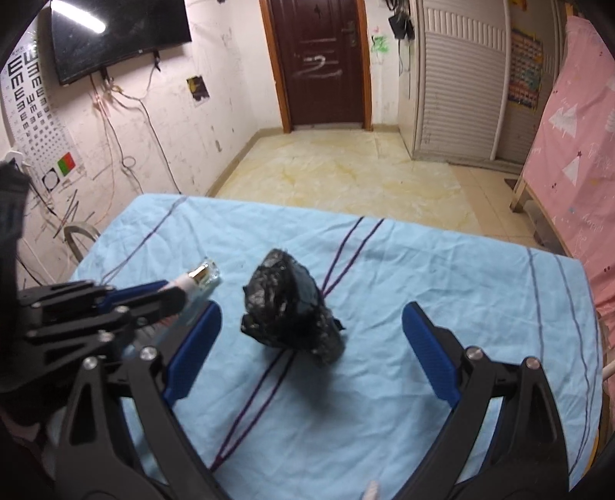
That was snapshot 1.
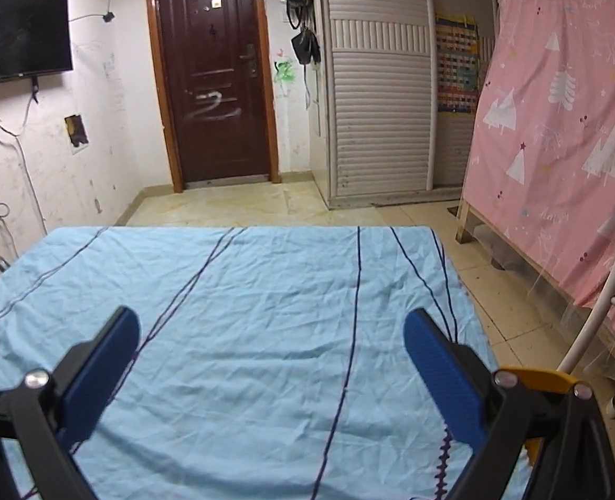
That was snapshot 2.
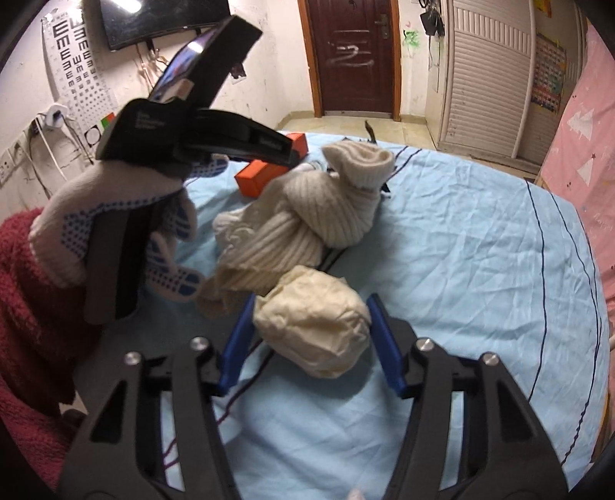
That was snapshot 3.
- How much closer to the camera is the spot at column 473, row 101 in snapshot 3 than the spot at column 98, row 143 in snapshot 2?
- 19.0 in
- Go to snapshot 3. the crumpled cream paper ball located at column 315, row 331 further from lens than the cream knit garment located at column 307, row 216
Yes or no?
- no
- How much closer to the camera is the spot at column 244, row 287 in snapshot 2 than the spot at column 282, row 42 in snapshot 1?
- 51.7 in
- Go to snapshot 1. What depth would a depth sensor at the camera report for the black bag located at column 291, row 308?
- 4.1 in
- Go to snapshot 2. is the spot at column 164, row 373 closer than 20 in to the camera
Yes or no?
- yes
